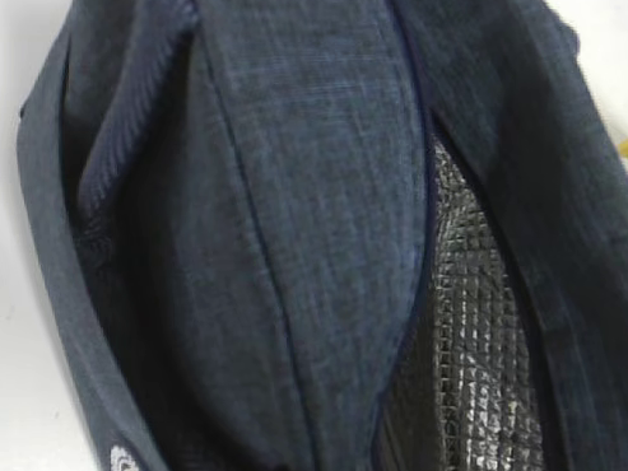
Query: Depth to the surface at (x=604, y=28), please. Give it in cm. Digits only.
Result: 42.4
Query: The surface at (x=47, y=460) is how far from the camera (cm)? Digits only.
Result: 27.2
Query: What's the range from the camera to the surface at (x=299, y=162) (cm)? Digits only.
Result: 11.1
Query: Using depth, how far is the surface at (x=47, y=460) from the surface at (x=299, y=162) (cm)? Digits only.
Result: 22.2
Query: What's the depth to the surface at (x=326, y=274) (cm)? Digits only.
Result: 11.0
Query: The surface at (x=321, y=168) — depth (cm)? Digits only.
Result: 11.2
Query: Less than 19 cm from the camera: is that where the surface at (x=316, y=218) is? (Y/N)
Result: Y
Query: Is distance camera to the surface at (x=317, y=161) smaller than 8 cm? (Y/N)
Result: N
